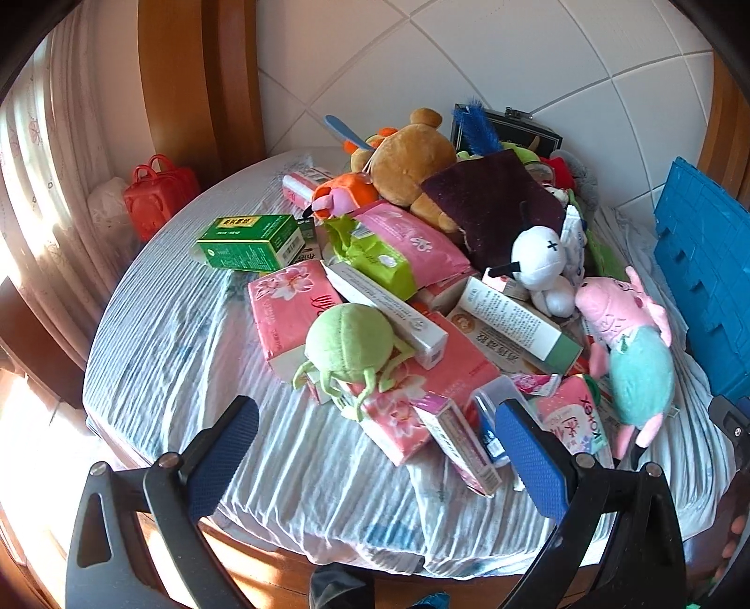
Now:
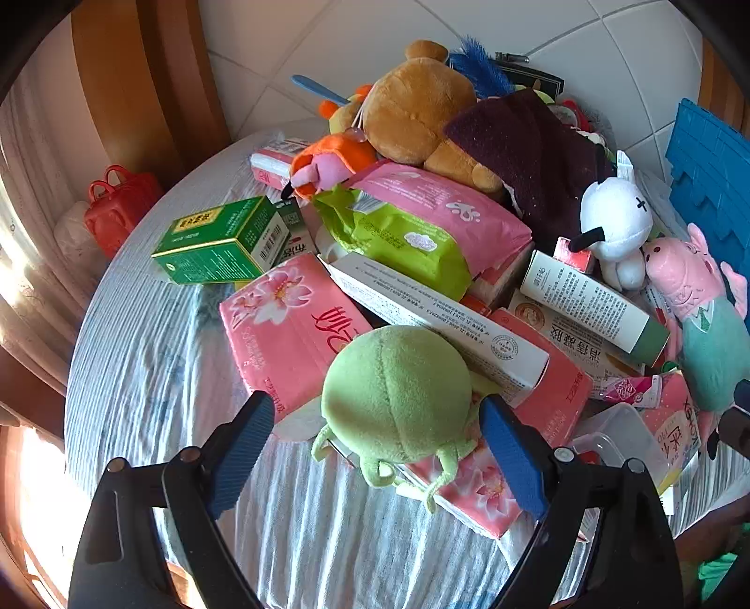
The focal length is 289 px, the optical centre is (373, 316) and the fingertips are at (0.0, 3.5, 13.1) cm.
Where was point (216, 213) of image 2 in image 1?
[255, 220]
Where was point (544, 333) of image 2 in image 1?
[470, 336]
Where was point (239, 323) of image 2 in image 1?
[261, 296]
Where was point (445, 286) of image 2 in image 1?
[395, 289]
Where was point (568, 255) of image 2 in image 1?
[495, 281]
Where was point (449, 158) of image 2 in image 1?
[427, 204]
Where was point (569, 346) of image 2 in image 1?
[489, 348]
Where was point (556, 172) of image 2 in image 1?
[513, 220]
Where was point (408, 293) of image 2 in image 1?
[369, 288]
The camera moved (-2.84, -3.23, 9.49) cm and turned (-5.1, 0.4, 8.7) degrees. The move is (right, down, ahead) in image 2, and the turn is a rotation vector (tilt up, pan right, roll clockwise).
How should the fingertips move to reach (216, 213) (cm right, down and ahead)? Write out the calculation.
Match in image 1: (255, 220)
Lens distortion: too large to triangulate
Depth ≈ 22.4 cm
Right of the camera ≈ -14.3 cm
Down from the camera ≈ -9.5 cm
From the fingertips = (right, down, depth) - fingertips = (-14.3, -9.5, 22.4) - (0.0, 3.5, 13.1) = (-14.3, -13.0, 9.3) cm
Would closing now pinch that exact spot? no
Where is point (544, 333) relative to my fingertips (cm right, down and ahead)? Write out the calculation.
Match in image 1: (470, 336)
Lens distortion: too large to triangulate
Depth ≈ 18.5 cm
Right of the camera ≈ 12.5 cm
Down from the camera ≈ 1.2 cm
From the fingertips = (right, down, depth) - fingertips = (12.5, 1.2, 18.5) - (0.0, 3.5, 13.1) = (12.5, -2.3, 5.4) cm
Would closing now pinch that exact spot? no
